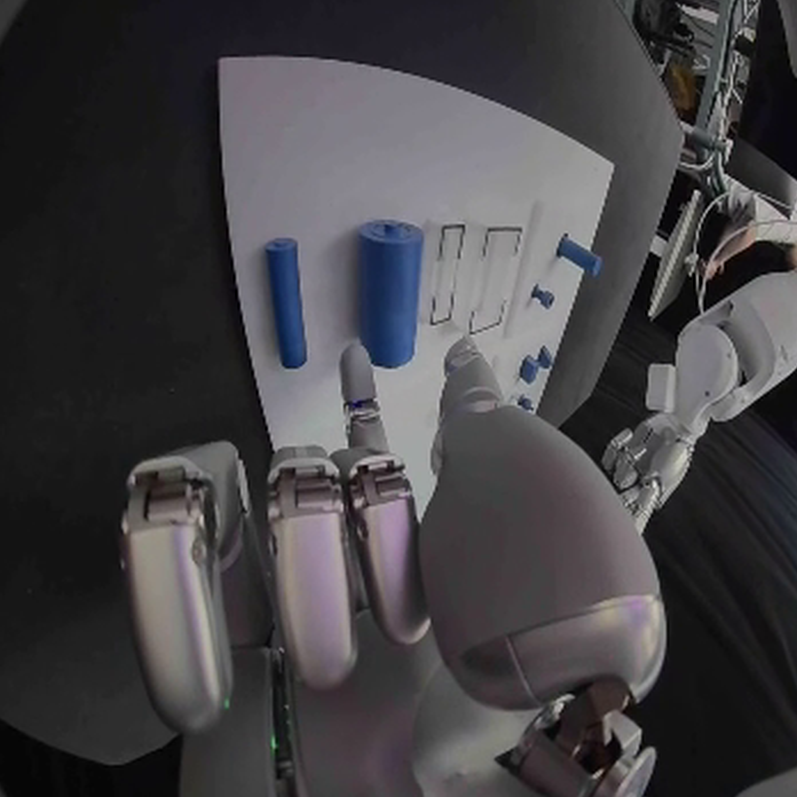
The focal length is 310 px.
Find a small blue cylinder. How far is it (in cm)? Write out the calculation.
Location: (282, 262)
Edges: (280, 238), (292, 366)
Size in pixels = sqrt((292 - 280)^2 + (366 - 238)^2) = 129 px
Actual size: about 5.1 cm
Depth = focal length * actual size / size in pixels = 310 * 5.1 / 129 = 12.3 cm
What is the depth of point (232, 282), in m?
0.117
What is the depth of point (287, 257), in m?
0.115
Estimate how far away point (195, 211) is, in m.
0.091
